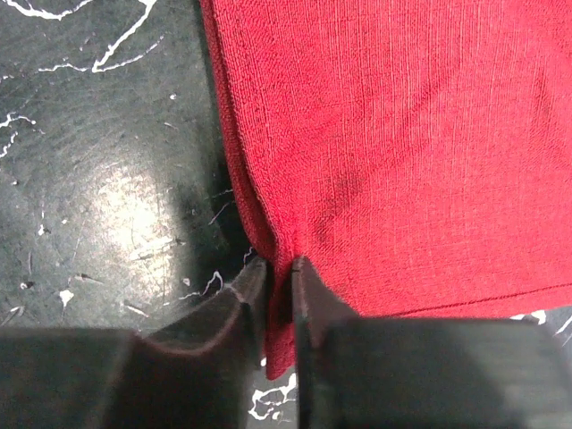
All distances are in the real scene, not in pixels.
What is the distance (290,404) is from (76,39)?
16.1cm

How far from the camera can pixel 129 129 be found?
13.7cm

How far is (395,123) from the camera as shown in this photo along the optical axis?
147 mm

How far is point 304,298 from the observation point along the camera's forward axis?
98mm

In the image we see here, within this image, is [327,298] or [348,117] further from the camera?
[348,117]

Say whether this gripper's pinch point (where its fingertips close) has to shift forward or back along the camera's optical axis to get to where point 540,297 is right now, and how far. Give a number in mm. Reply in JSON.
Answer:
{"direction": "forward", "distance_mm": 24}

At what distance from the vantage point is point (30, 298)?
0.463 feet

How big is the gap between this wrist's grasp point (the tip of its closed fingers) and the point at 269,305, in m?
0.017

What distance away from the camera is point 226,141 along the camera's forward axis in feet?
0.460

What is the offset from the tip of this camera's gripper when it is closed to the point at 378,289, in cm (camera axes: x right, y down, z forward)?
(4.1, 1.2, 1.0)

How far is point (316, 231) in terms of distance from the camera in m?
0.151

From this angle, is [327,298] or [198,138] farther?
[198,138]

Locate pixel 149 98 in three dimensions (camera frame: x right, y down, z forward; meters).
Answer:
(-0.047, -0.040, 0.136)

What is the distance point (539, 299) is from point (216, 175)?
15.5cm

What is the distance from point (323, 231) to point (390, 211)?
0.028 metres

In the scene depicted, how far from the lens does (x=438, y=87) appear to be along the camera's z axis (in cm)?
14.6

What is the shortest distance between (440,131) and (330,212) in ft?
0.176

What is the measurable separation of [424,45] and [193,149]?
0.307 ft

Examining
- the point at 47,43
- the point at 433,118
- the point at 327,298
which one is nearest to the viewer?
the point at 327,298

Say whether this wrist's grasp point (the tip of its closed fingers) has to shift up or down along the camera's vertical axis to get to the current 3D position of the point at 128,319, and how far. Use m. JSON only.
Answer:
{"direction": "down", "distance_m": 0.021}

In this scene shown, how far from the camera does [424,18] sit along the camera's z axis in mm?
141

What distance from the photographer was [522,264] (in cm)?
16.9

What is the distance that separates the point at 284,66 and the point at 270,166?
0.036 metres

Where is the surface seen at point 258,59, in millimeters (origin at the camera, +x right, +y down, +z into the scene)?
(-9, -54, 135)

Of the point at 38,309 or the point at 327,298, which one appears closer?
the point at 327,298

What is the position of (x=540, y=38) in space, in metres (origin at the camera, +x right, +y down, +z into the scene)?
(0.101, -0.070, 0.150)

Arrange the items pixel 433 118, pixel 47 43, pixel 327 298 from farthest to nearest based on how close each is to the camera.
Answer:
pixel 433 118 → pixel 47 43 → pixel 327 298
